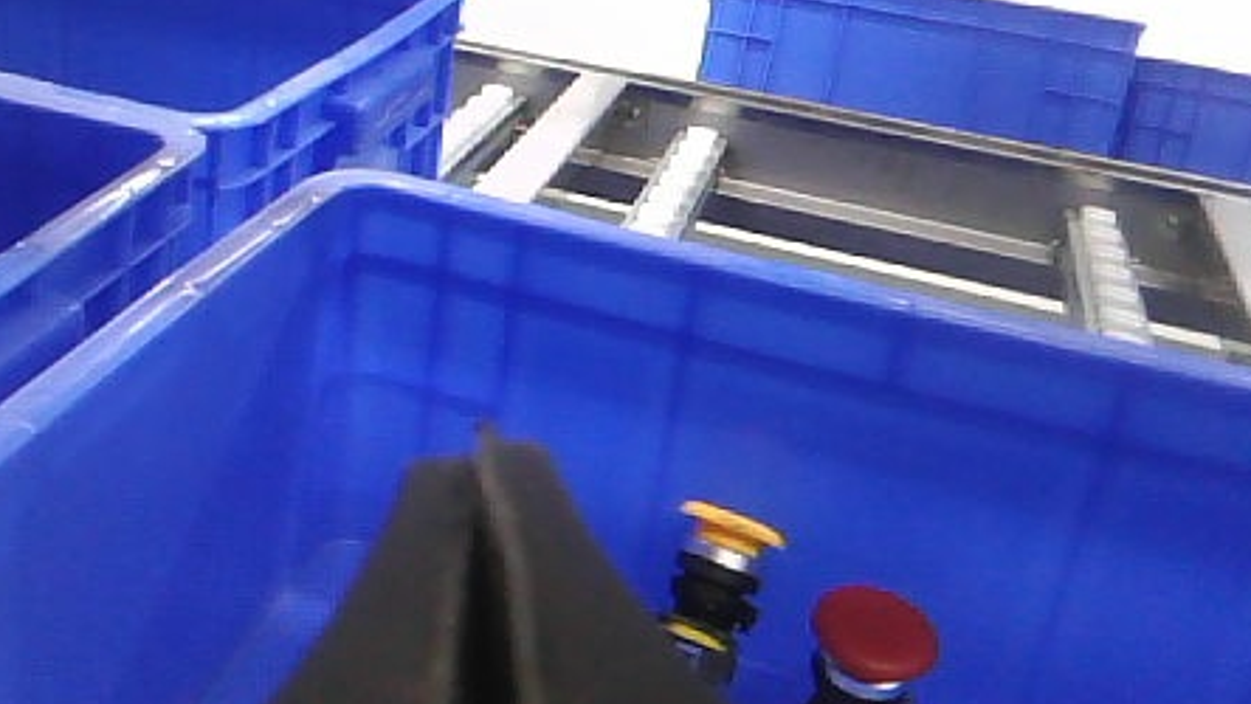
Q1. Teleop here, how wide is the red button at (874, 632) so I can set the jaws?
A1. 37mm

